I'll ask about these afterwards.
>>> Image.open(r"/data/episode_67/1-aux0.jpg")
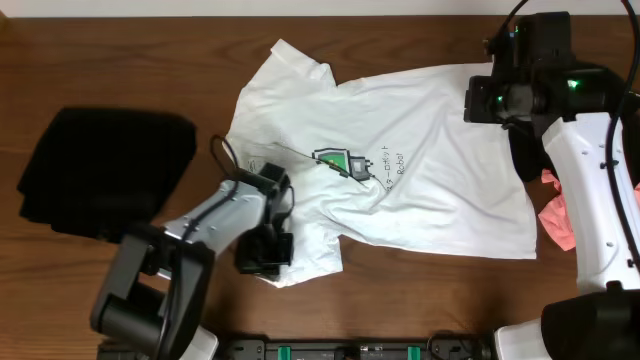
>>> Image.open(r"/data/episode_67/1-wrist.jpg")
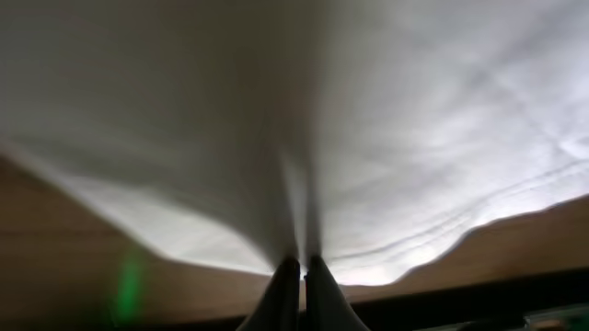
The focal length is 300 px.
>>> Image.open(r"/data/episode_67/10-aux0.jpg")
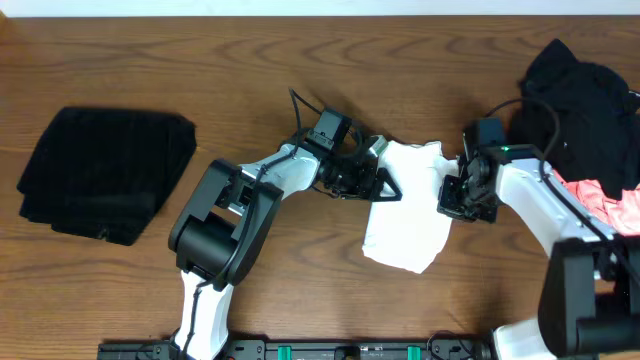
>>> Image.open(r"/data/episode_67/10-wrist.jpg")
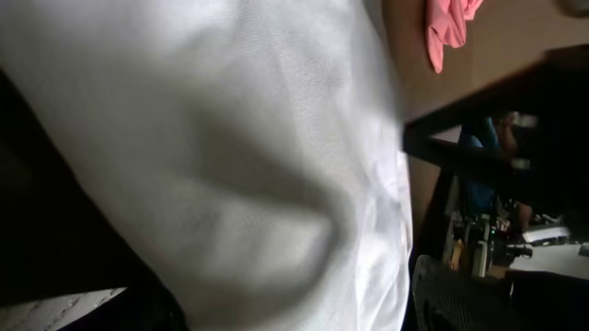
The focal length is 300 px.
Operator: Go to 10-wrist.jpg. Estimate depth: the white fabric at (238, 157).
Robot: Roughly 11.0 cm
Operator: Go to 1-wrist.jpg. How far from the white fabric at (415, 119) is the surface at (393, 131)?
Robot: Roughly 0.6 cm
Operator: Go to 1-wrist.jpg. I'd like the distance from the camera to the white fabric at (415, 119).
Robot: Roughly 7.5 cm
